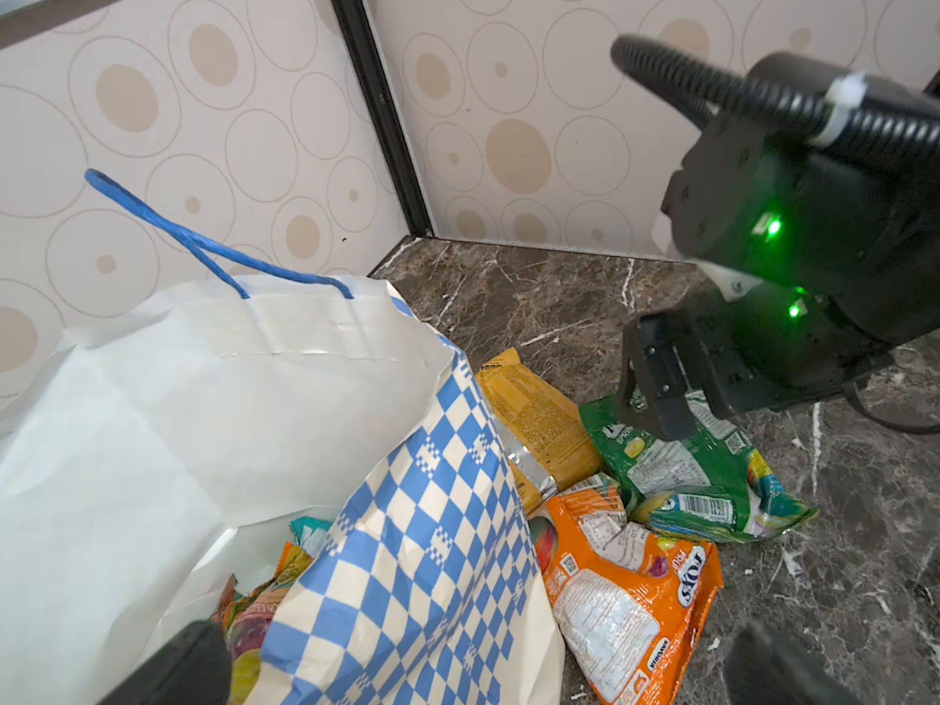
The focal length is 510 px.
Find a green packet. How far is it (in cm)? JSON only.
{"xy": [702, 488], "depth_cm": 38.0}
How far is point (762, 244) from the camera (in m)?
0.18
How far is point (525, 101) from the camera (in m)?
0.68
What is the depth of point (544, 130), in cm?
69.6
